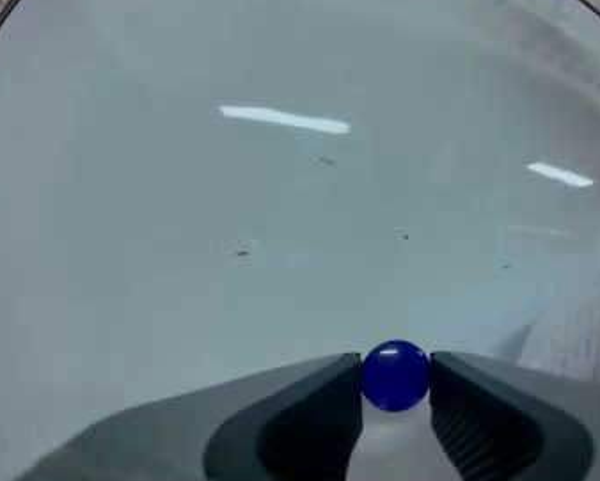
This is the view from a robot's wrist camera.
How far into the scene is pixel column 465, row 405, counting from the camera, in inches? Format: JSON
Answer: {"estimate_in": 3}
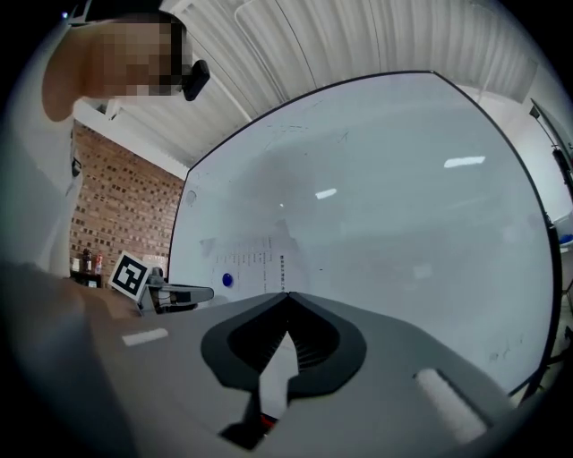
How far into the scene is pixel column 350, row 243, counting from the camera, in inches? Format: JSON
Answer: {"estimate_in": 7}
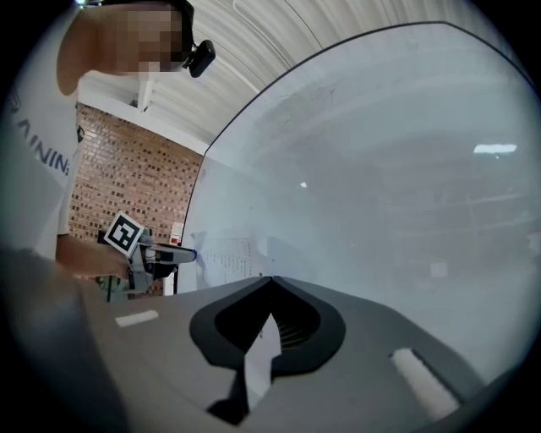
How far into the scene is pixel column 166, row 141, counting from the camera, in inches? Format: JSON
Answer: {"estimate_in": 56}
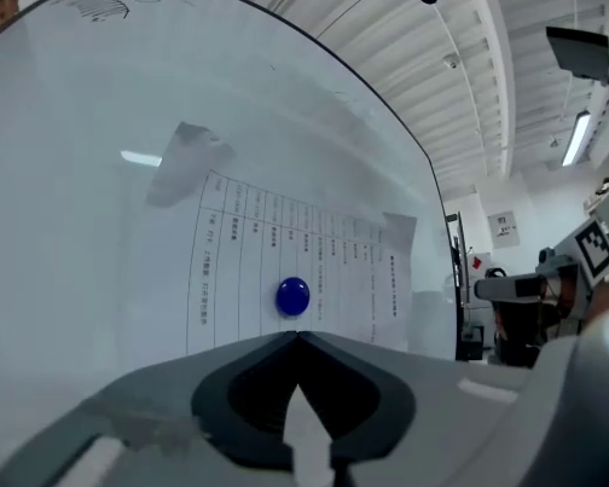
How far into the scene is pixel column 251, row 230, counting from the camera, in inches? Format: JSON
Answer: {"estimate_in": 5}
